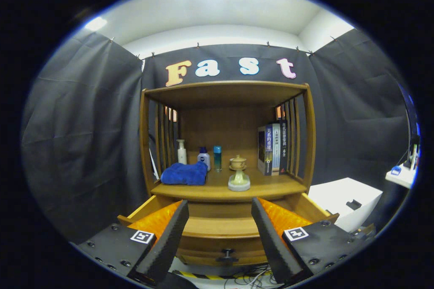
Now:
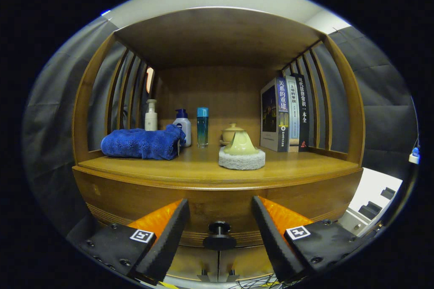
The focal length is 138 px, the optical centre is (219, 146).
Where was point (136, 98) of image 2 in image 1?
[170, 138]
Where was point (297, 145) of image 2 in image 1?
[277, 171]
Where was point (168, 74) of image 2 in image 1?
[188, 114]
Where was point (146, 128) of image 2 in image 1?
[180, 161]
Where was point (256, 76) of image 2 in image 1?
[255, 115]
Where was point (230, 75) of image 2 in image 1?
[235, 116]
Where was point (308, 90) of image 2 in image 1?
[288, 131]
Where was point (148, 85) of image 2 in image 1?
[175, 126]
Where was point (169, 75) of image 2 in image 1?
[189, 115]
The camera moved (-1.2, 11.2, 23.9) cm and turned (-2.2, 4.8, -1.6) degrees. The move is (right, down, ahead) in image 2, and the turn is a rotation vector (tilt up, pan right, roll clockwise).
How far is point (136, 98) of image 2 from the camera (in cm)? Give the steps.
In image 1: (170, 138)
Lens distortion: too large to triangulate
Depth by eye ~ 35.8 cm
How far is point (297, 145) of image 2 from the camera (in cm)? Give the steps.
In image 1: (277, 171)
Lens distortion: too large to triangulate
Depth by eye ~ 34.6 cm
